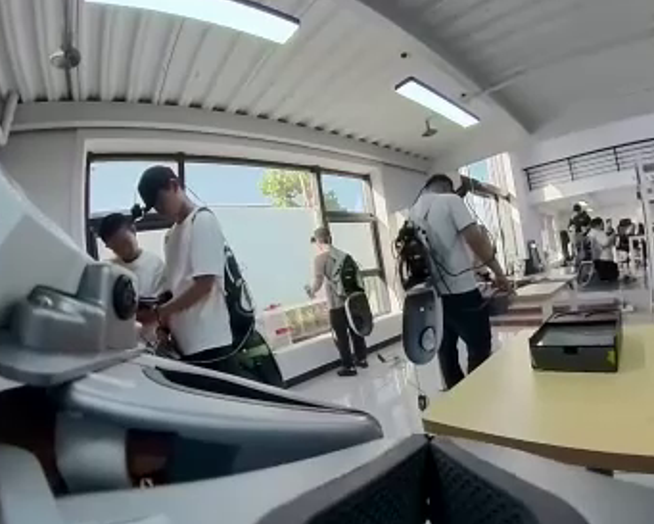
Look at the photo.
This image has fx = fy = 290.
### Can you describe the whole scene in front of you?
I'm in a bright room with large windows, a ribbed ceiling and long ceiling lights. Several people in light-coloured tops are standing around, some of them wearing backpacks with cables. A pale yellow table with a dark box on it is to the right, and more people are visible in the background.

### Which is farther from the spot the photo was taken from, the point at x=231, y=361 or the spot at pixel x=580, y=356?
the point at x=231, y=361

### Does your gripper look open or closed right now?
I can't tell for sure.

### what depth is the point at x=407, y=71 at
10.51 m

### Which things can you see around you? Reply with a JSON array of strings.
["people wearing backpacks", "table", "black box", "windows", "ceiling lights", "railing"]

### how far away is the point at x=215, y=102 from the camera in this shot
11.96 m

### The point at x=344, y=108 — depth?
13.15 m

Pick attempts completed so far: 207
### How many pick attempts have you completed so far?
I have completed 207 pick attempts so far.

